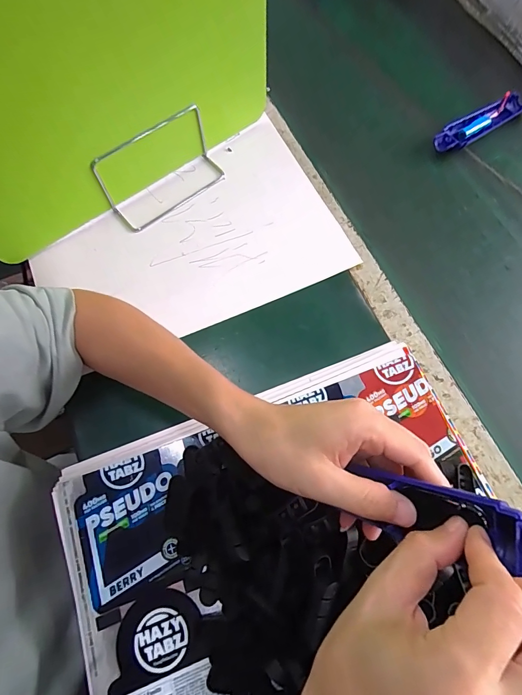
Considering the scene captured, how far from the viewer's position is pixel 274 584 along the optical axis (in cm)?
28.3

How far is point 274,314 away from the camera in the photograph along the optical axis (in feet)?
1.398

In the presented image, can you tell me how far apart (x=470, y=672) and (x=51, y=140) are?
0.470m

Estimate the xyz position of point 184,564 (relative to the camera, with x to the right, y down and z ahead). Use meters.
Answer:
(-0.068, 0.192, 0.324)

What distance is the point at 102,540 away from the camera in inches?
12.95

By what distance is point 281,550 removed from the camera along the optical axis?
28.7 centimetres

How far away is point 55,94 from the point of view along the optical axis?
282 mm

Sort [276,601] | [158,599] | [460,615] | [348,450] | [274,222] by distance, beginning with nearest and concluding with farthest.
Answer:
1. [460,615]
2. [348,450]
3. [276,601]
4. [158,599]
5. [274,222]

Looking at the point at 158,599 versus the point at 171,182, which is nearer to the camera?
the point at 158,599

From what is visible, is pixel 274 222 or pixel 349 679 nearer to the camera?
pixel 349 679

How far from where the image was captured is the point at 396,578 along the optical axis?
0.620 feet

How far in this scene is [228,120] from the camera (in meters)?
0.577

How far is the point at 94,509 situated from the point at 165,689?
0.152 meters

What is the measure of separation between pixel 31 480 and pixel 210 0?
0.493 meters

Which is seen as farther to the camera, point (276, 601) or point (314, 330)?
point (314, 330)

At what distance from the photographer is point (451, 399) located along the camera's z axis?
387 mm

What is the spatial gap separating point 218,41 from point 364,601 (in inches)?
20.68

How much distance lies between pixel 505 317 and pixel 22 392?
0.507m

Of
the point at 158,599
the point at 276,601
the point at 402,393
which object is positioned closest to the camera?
the point at 276,601

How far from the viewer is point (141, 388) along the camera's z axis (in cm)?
33.5

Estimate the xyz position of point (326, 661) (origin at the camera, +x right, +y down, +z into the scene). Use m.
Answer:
(0.033, 0.158, 0.184)

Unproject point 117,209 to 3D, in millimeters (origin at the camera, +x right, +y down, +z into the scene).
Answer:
(-187, -181, 479)

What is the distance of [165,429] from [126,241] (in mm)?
247
